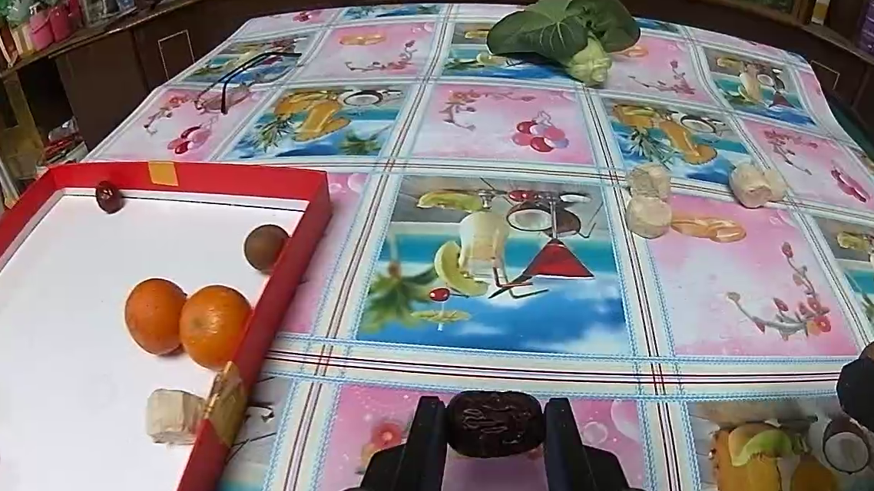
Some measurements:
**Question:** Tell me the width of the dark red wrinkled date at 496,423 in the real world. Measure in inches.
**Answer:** Approximately 0.6 inches

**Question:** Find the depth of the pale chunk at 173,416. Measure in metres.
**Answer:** Approximately 0.140 metres

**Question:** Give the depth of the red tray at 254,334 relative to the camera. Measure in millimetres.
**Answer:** Approximately 174 millimetres

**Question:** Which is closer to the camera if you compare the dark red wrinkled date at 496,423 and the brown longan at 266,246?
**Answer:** The dark red wrinkled date

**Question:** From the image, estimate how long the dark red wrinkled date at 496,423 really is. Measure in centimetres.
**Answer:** Approximately 2.4 centimetres

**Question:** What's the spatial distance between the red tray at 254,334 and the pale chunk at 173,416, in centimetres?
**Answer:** Approximately 4.9 centimetres

